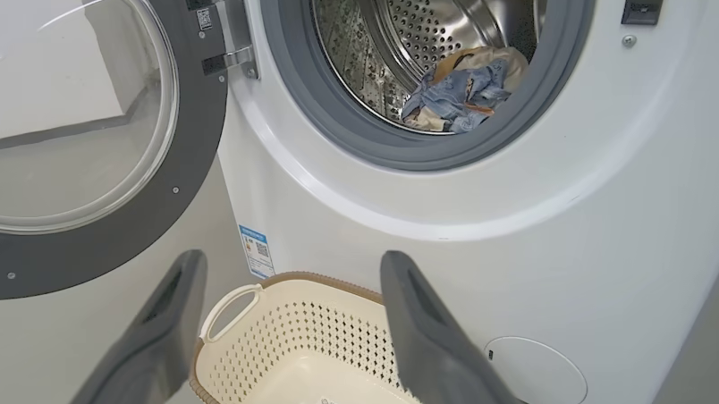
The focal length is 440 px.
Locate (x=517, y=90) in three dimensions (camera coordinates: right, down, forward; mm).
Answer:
(124, -90, 379)

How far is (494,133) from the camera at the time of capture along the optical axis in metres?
0.410

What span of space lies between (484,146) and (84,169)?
386 millimetres

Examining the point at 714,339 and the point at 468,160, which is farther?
the point at 714,339

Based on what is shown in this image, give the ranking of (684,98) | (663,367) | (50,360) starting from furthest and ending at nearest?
(50,360) → (663,367) → (684,98)

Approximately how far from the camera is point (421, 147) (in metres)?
0.465

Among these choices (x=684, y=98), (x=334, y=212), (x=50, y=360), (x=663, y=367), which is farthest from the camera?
(x=50, y=360)

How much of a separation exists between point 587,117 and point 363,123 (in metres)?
0.223

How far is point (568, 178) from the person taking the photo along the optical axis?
391mm

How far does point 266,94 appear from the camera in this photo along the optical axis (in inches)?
20.51

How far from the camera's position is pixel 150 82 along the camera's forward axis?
422mm

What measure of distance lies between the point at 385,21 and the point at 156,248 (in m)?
0.614

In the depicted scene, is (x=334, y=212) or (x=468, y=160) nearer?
(x=468, y=160)

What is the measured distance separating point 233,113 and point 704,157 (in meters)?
0.458

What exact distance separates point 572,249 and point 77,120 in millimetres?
465

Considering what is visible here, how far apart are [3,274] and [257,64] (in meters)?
0.350

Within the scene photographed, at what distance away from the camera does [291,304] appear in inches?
23.44

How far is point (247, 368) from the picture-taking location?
0.563 m

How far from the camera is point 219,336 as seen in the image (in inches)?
20.04

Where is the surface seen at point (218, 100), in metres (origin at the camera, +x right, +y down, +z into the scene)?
(-0.161, -0.117, 0.485)

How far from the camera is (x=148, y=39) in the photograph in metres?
0.401

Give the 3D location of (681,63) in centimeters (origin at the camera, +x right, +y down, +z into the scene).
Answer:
(20.1, -8.8, 30.9)

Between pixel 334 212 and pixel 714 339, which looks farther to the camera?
pixel 714 339
